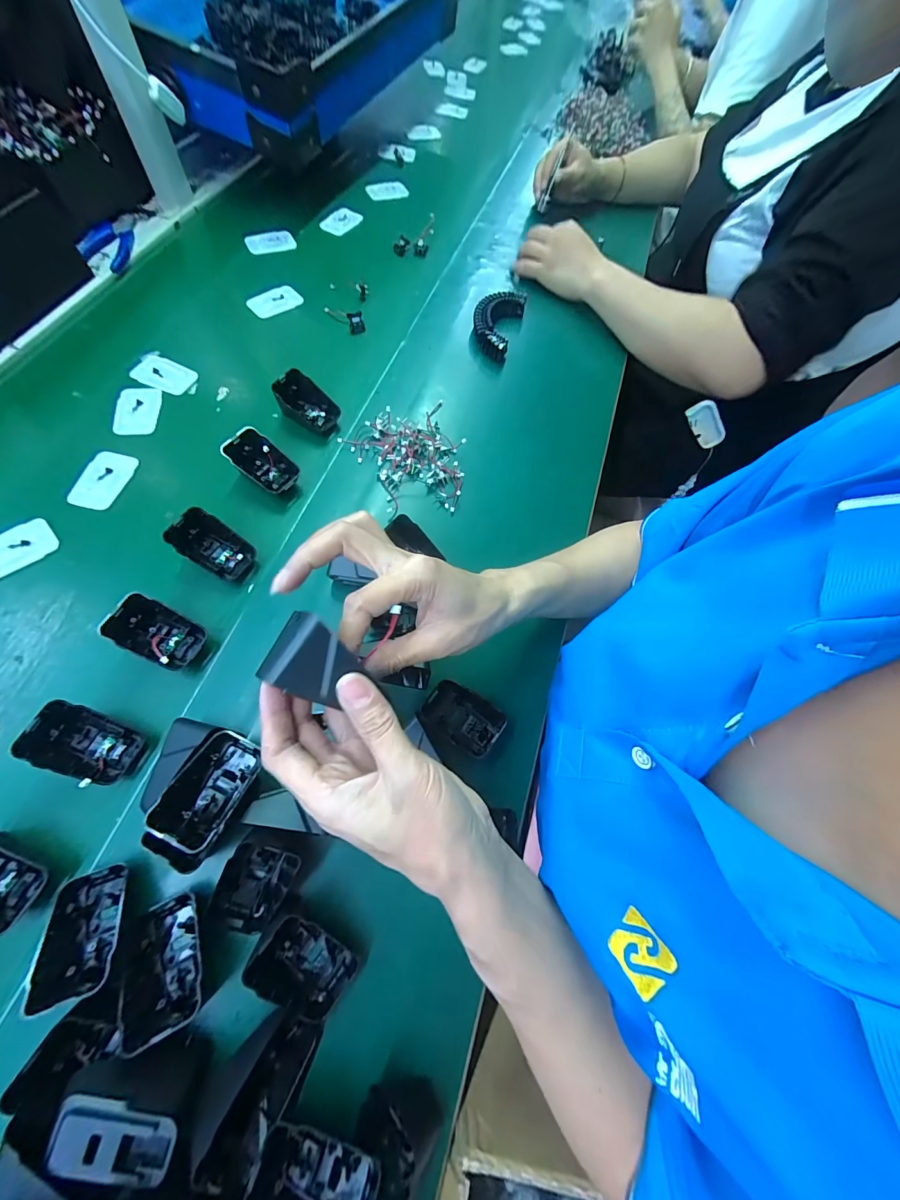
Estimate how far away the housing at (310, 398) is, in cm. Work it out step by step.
Opposite edges: (278, 379), (334, 432)
Physical size ≈ 8.7 cm
Size in pixels = √((334 - 278)² + (432 - 379)²) = 77 px
Focal length ≈ 390 px
Depth = focal length · physical size / size in pixels = 390 · 8.7 / 77 = 44.1 cm
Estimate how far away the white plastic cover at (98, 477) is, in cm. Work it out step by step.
Opposite edges: (121, 454), (84, 509)
Physical size ≈ 6.9 cm
Size in pixels = √((121 - 84)² + (509 - 454)²) = 66 px
Depth = focal length · physical size / size in pixels = 390 · 6.9 / 66 = 40.8 cm
